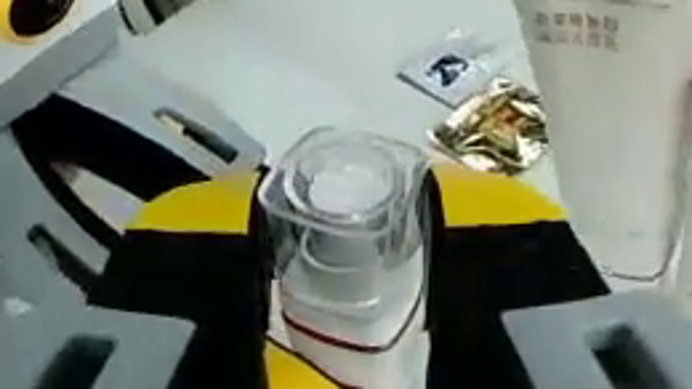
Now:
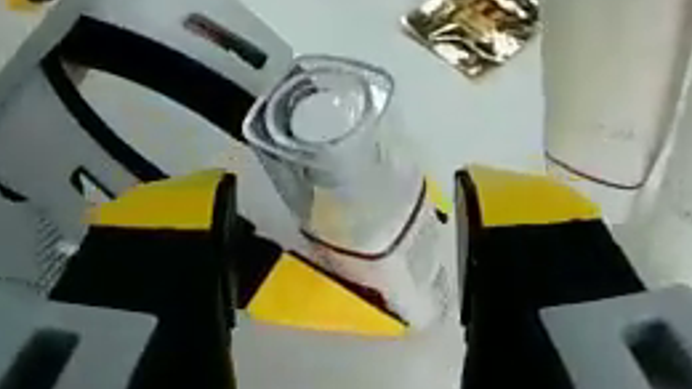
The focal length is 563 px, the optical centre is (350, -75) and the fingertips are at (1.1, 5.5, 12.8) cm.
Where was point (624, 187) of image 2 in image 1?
[642, 279]
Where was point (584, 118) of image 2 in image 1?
[599, 222]
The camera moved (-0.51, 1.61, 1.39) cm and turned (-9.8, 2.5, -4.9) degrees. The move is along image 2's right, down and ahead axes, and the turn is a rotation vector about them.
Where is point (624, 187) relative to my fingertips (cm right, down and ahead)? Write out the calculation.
In image 1: (642, 279)
Lens distortion: too large to triangulate
Estimated depth ≈ 15.5 cm
Right of the camera ≈ 9.0 cm
Down from the camera ≈ 8.7 cm
Offset = (right, down, depth) - fingertips = (9.0, 8.7, 15.5) - (1.1, 5.5, 12.8) = (7.9, 3.2, 2.7) cm
Is that point where the fingertips would close? no
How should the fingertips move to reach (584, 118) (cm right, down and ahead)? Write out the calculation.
In image 1: (599, 222)
Lens distortion: too large to triangulate
Estimated depth ≈ 14.9 cm
Right of the camera ≈ 6.9 cm
Down from the camera ≈ 5.7 cm
Offset = (right, down, depth) - fingertips = (6.9, 5.7, 14.9) - (1.1, 5.5, 12.8) = (5.8, 0.2, 2.1) cm
Is that point where the fingertips would close? no
